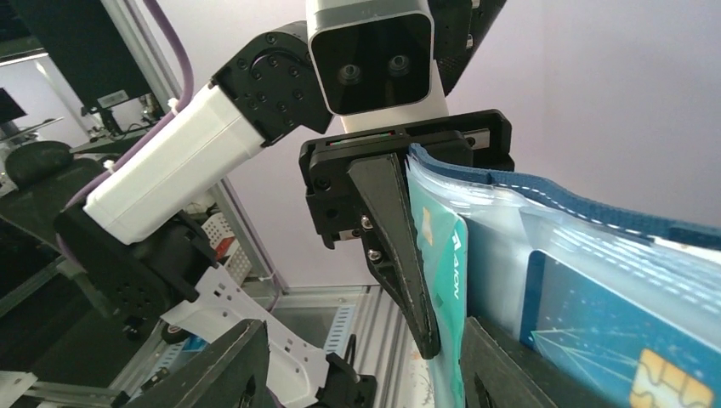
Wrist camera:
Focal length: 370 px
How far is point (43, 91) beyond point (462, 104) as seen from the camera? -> 271.1 centimeters
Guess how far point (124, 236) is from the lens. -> 31.5 centimeters
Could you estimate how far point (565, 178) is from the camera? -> 54.5 centimeters
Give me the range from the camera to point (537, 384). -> 5.9 centimeters
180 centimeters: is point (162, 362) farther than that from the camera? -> no
